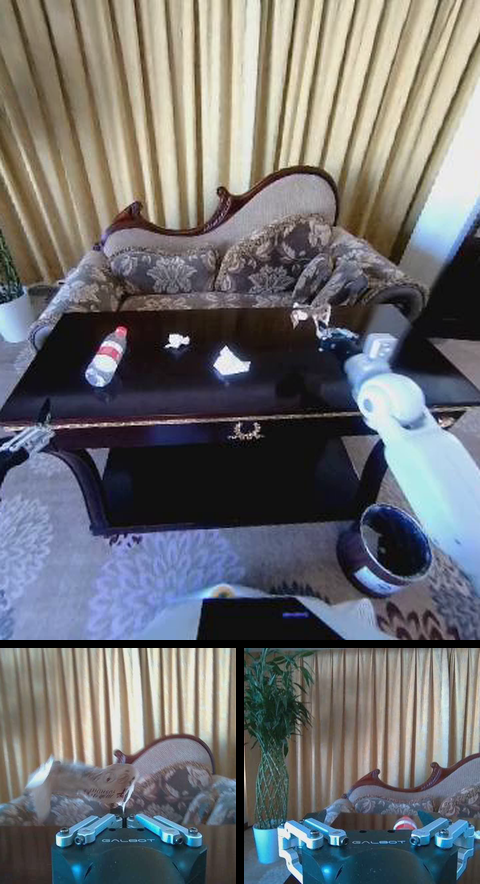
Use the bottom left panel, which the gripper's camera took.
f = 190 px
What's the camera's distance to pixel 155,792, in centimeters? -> ~140.3 cm
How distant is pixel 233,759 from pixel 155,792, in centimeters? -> ~130.0 cm
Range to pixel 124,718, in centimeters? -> ~216.3 cm
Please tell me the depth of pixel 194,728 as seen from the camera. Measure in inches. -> ~85.3 in
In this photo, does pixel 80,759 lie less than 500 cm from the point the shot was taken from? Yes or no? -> yes
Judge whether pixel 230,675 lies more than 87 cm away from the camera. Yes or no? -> yes
